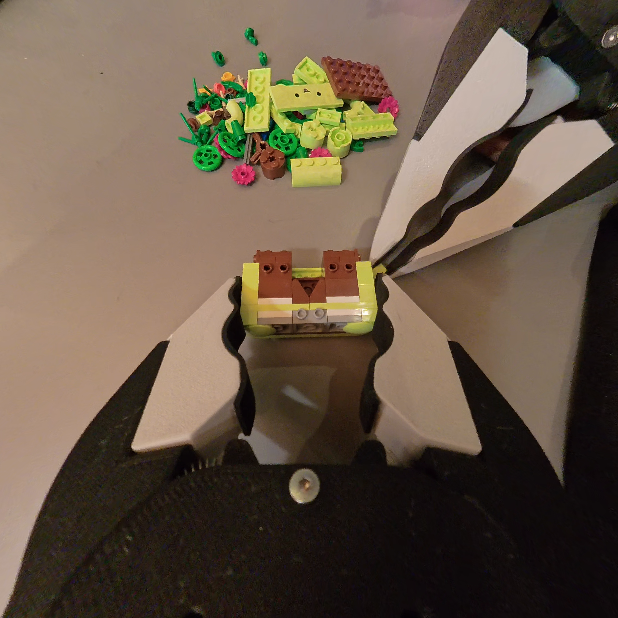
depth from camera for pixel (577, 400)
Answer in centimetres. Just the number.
14.3
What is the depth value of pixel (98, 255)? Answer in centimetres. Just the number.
15.6
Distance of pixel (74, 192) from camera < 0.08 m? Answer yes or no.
no
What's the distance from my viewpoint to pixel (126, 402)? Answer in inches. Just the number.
2.8
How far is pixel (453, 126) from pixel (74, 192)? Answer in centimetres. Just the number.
21.8
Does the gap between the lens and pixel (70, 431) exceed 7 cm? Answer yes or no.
yes
